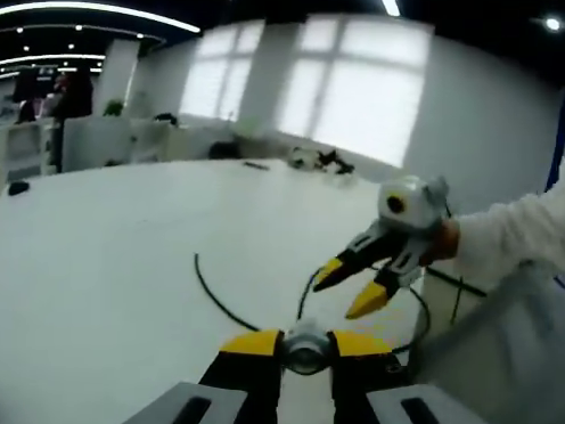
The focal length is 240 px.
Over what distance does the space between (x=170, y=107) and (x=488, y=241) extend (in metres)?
5.107

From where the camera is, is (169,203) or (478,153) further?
(478,153)

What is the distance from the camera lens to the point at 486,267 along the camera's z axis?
228 millimetres

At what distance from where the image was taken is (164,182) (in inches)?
31.97

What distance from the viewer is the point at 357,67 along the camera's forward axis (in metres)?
2.260

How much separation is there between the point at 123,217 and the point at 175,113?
4.341 meters

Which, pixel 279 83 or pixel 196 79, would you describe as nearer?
pixel 279 83

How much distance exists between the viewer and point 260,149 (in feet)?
8.513

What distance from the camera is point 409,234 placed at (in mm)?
259

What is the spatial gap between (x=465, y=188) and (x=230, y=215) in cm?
229.1

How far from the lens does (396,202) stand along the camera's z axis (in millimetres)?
247

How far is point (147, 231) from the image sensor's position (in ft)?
1.586

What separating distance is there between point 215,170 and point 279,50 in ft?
8.334

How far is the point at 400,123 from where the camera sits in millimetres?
2140

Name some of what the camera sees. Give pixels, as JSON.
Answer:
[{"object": "small grey round cable gland", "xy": [306, 355]}]

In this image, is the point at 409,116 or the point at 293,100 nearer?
the point at 409,116

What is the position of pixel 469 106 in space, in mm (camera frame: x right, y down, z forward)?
(1823, -1086, 1686)

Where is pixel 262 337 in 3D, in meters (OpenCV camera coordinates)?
(-0.009, 0.054, 0.093)
